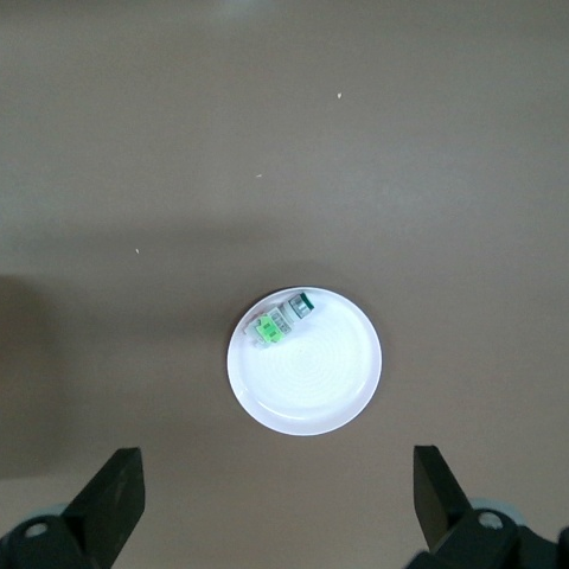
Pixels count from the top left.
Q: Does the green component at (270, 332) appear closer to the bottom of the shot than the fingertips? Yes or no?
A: No.
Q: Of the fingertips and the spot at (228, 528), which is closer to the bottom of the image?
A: The spot at (228, 528).
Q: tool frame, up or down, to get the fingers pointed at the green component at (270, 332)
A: Down.
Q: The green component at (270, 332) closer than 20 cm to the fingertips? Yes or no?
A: No.
